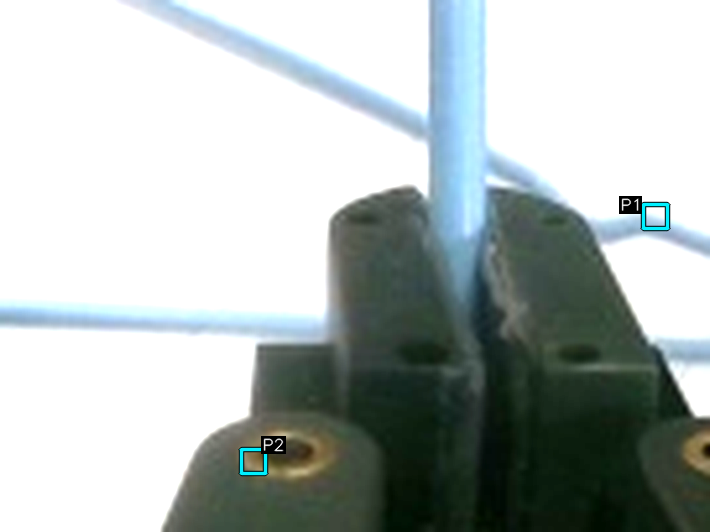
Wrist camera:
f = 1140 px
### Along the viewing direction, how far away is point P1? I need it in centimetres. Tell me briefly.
Around 31.0cm.

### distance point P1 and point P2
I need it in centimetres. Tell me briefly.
Approximately 24.7cm.

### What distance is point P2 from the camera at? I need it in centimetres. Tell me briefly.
Approximately 8.0cm.

